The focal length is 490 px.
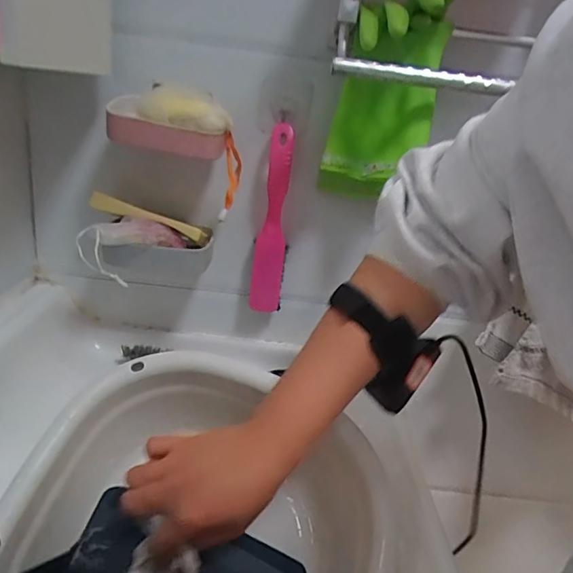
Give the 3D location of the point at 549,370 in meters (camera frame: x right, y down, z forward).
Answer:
(0.319, 0.102, 0.595)

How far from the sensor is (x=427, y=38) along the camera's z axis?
52.2cm

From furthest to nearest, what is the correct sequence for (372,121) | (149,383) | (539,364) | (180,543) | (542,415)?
(542,415) → (539,364) → (372,121) → (149,383) → (180,543)

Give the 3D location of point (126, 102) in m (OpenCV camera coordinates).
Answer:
(-0.175, -0.201, 0.538)

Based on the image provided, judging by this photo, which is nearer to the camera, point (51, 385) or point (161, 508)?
point (161, 508)

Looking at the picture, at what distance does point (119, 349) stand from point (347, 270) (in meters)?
0.32

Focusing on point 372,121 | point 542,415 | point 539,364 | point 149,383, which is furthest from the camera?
point 542,415

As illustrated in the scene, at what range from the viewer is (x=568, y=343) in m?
0.31

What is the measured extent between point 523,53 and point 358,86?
0.781 feet

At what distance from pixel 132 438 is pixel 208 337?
0.21 meters

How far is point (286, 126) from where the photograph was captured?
1.942 feet

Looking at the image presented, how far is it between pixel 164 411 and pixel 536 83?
0.42m

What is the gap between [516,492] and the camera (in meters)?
0.80

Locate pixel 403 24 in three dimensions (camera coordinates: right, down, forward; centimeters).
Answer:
(11.1, -24.7, 46.4)

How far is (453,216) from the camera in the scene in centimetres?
32.3

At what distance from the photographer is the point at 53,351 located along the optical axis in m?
0.59

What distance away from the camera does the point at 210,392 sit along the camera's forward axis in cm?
49.1

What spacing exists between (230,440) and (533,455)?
623 mm

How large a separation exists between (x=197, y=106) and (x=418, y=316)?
30.7 centimetres

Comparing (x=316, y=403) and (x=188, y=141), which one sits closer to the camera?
(x=316, y=403)

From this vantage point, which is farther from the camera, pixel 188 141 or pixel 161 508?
pixel 188 141

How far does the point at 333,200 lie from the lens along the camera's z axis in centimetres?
62.5

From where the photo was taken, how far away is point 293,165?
58.0 centimetres
